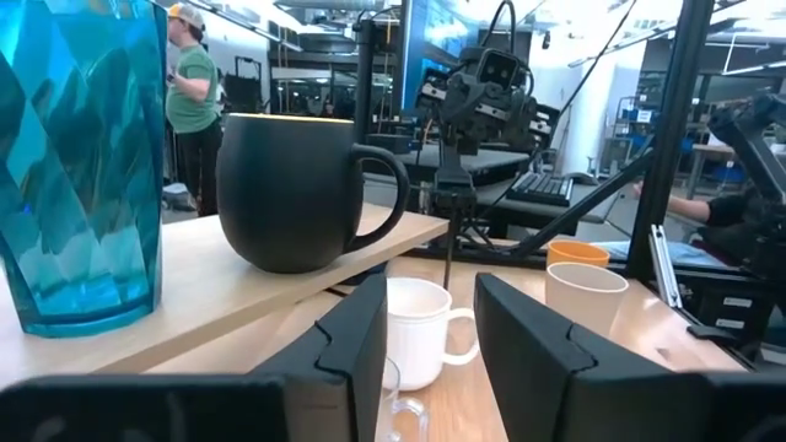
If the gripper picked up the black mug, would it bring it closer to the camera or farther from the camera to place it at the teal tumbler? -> closer
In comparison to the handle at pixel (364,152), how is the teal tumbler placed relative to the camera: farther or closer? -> closer
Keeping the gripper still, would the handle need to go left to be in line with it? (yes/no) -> no
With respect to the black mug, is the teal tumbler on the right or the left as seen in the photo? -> left
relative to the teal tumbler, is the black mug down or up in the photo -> down
